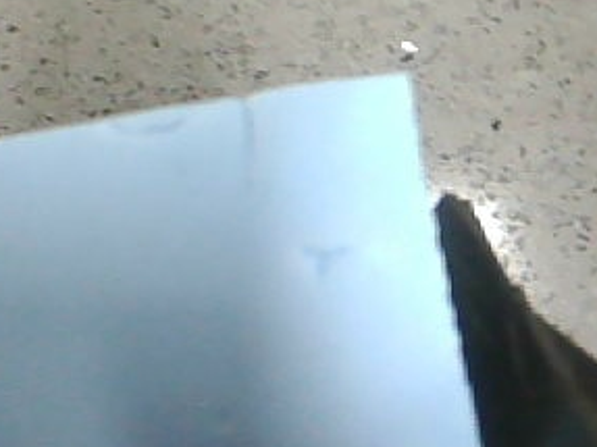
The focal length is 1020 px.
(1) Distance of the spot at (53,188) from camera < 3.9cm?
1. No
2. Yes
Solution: 1
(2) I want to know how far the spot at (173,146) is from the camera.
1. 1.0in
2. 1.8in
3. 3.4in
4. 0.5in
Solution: 3
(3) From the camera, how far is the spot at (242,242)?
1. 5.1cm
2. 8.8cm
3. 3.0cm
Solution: 2
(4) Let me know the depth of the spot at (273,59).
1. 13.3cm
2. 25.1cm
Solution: 2
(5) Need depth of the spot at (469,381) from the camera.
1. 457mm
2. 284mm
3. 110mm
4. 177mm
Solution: 3
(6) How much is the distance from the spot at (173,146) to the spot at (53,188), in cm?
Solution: 1.1cm
